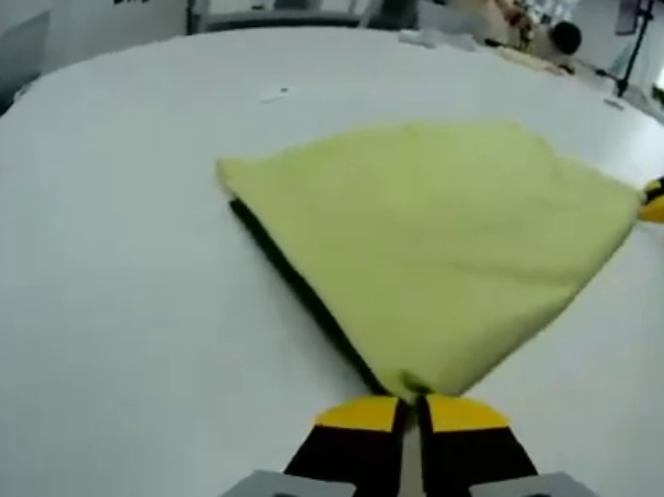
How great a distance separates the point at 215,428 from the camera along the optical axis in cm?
11.3

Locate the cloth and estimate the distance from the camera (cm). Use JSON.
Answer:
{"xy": [441, 244], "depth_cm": 18.0}

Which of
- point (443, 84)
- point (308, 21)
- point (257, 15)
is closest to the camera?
point (443, 84)

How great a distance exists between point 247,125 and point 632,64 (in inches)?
88.81

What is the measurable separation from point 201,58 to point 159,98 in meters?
0.221

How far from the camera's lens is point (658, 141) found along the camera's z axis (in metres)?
0.618

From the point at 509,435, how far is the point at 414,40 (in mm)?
1030

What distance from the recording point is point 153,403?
0.116m

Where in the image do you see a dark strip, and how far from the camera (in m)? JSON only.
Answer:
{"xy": [297, 281], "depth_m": 0.169}

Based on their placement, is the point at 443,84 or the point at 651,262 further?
the point at 443,84

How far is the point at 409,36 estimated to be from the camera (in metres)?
0.838

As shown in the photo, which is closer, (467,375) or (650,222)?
(467,375)

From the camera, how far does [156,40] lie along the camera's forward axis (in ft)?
5.918

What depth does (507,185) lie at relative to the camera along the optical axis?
9.60 inches

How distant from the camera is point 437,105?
1.304 ft

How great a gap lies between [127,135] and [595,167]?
540mm

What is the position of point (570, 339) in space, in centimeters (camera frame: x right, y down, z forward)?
(12.3, 5.0, 14.4)

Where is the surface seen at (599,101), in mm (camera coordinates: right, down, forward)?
(880, -514, 816)

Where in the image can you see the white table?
(98,292)

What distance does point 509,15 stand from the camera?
1.101 m
